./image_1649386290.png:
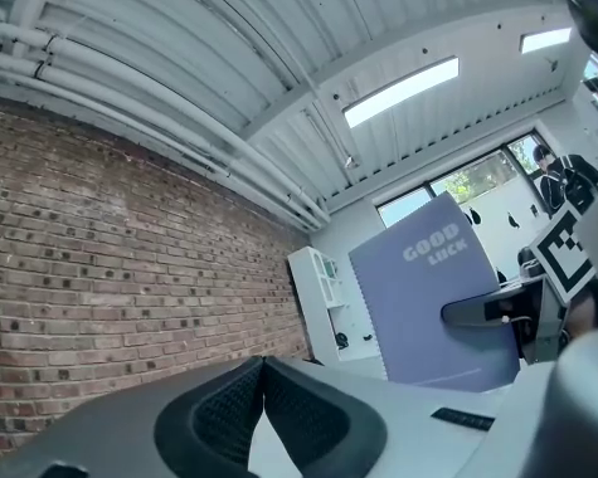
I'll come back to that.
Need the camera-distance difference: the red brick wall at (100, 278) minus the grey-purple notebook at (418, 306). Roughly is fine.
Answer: 0.29 meters
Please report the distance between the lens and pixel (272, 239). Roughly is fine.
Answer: 2.06 meters
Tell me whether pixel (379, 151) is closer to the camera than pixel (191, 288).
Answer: No
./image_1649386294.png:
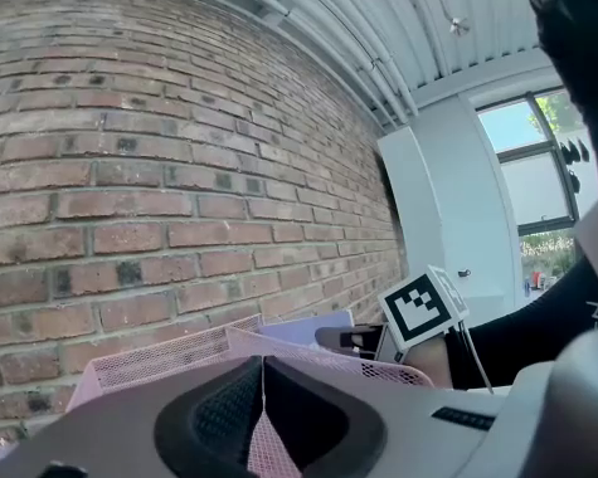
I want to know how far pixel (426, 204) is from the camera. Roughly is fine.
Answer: 1.17 meters
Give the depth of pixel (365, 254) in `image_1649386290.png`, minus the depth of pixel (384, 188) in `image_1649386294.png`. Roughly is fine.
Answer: -1.11 meters
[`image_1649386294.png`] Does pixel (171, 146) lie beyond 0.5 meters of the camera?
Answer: No
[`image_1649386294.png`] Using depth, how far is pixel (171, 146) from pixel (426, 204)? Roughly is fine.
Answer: 1.37 meters
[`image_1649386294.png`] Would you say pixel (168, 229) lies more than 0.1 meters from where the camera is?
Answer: Yes
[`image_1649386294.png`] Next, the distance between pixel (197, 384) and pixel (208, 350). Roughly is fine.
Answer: 0.28 meters
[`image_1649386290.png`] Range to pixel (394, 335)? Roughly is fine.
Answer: 0.24 meters
